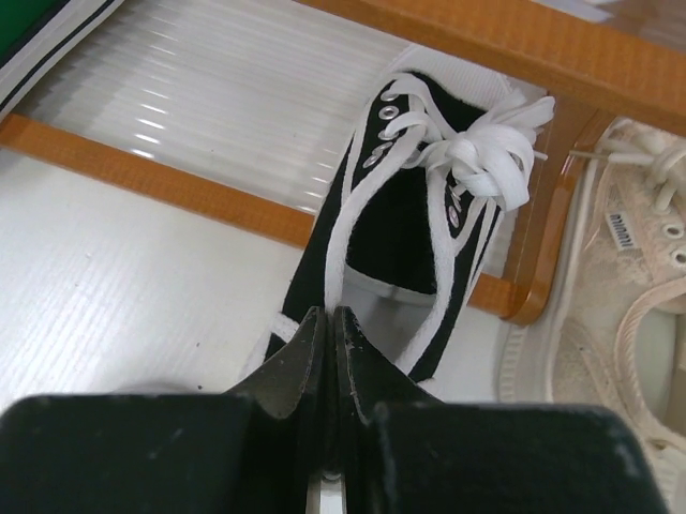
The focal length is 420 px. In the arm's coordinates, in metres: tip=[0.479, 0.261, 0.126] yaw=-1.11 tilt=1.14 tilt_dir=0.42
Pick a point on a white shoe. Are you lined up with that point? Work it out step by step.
White shoe: pixel (606, 345)
Where the gripper would land if lowered vertically: (319, 339)
Offset right in the image ≈ 0.129 m
Offset up in the image ≈ -0.007 m
Image right, in the arm's axes = (cos(yaw), sin(yaw)) = (cos(-1.11), sin(-1.11)) = (0.445, -0.896)
Image up, in the arm's axes = (-sin(yaw), cos(yaw)) = (0.896, 0.445)
Move = offset right · image right + offset up · image up = 0.129 · (0.445, -0.896) + (-0.007) · (0.896, 0.445) = (0.051, -0.119) m
Goal = tip + move = (0.479, 0.261) + (0.051, -0.119) = (0.530, 0.142) m
Length of the move = √(0.051² + (-0.119)²) = 0.129 m
Lined up (within 0.02 m)? 0.129 ≥ 0.02, so no
